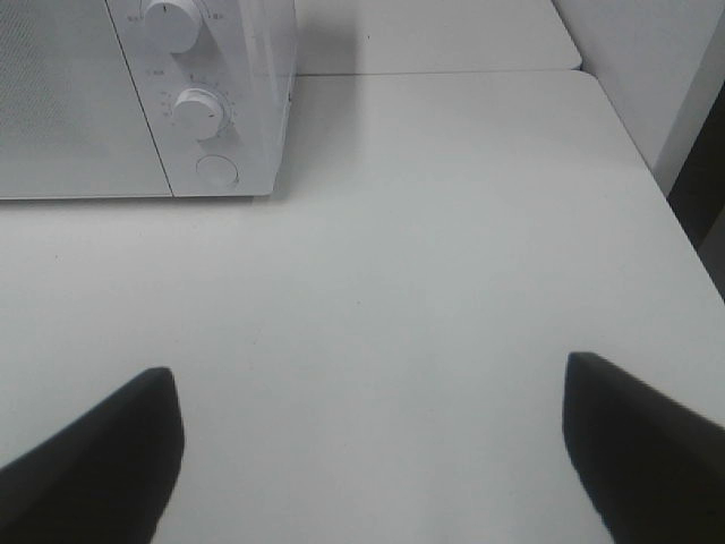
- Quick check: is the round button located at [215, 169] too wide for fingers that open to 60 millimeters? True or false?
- false
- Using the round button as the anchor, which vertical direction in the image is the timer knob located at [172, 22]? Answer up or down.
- up
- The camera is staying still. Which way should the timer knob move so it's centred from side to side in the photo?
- right
